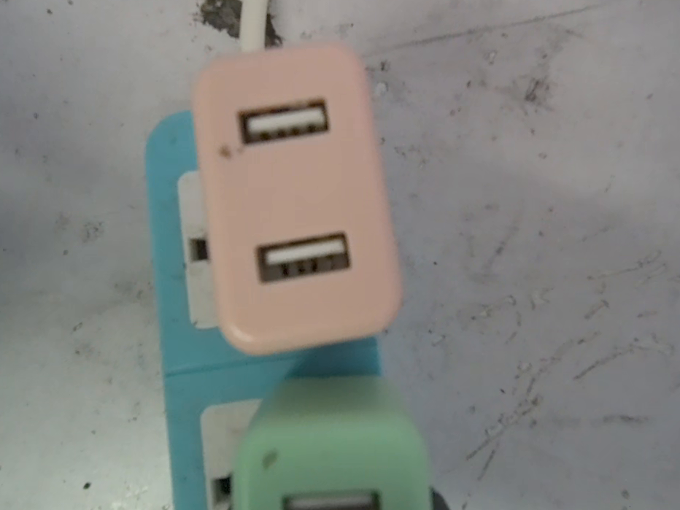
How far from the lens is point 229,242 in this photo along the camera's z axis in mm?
66

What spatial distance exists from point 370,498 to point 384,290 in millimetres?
25

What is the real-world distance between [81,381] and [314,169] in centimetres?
11.7

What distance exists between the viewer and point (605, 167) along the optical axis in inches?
5.46

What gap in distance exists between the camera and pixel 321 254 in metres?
0.066

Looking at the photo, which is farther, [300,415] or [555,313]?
[555,313]

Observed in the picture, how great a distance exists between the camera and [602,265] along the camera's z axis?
0.137m

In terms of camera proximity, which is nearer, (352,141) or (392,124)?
(352,141)

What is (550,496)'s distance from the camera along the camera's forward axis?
134 mm

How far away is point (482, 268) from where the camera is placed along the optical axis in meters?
0.139

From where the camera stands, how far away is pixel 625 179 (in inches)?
5.43

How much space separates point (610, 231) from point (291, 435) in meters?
0.113

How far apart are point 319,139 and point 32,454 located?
0.137m

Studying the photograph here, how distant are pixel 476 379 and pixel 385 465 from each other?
8.1 cm

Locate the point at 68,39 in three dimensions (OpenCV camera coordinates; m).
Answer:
(-0.087, -0.065, 0.154)

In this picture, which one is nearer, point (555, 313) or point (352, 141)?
point (352, 141)

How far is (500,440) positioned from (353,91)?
4.13 inches

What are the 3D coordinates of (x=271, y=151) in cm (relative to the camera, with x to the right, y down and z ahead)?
(-0.9, -1.3, 6.7)

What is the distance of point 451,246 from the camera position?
14.1 centimetres

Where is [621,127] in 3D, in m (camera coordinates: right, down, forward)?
(0.079, -0.034, 0.139)

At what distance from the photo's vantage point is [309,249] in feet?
0.217
